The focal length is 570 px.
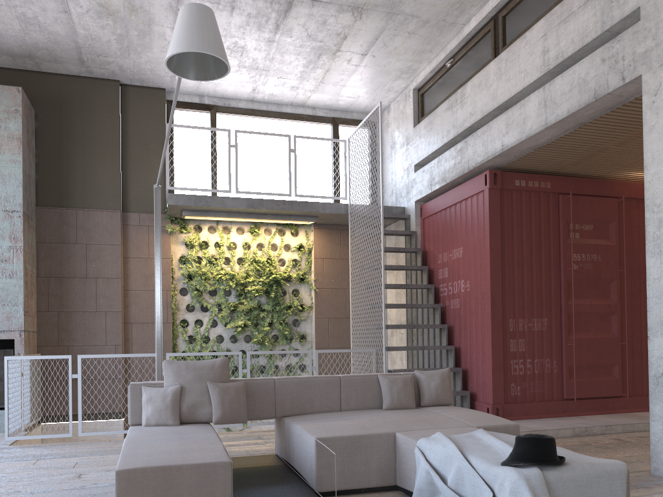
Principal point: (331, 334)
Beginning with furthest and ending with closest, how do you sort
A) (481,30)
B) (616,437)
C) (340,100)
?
(340,100) → (481,30) → (616,437)

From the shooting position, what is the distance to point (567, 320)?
726 centimetres

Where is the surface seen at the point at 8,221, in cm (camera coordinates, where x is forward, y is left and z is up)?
(740, 421, 147)

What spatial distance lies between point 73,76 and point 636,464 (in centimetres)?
886

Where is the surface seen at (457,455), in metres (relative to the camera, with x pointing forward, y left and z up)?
(3.26, -0.72, -0.70)

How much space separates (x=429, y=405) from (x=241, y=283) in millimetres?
4779

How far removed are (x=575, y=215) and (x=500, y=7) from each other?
8.74 ft

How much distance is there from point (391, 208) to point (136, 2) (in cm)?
443

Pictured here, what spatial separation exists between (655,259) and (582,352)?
2995 mm

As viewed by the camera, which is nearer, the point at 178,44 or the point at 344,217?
the point at 178,44

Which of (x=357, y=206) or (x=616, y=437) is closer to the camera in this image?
(x=616, y=437)

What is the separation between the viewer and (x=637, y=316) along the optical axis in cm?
763

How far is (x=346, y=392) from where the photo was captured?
17.4 feet

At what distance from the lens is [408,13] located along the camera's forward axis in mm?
6957

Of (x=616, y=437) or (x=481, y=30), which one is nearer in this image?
(x=616, y=437)

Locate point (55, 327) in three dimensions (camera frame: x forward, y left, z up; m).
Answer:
(8.27, 4.02, 0.09)

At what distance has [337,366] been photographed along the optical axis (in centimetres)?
958

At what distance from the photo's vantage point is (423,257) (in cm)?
871

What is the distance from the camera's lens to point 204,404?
186 inches

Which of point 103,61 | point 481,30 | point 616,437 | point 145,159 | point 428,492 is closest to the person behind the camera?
point 428,492

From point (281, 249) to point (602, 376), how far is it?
523 cm

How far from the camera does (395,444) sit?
165 inches

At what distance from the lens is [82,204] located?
841cm
